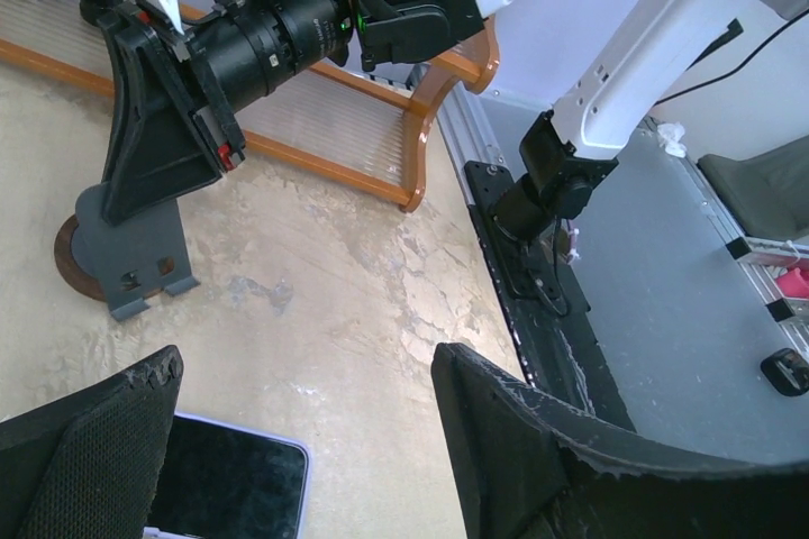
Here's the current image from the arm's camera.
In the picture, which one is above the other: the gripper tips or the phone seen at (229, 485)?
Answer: The gripper tips
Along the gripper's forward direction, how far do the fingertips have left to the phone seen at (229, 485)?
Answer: 1.2 inches
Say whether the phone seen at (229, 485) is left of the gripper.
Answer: Yes
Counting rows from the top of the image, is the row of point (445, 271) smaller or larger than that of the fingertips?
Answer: Smaller
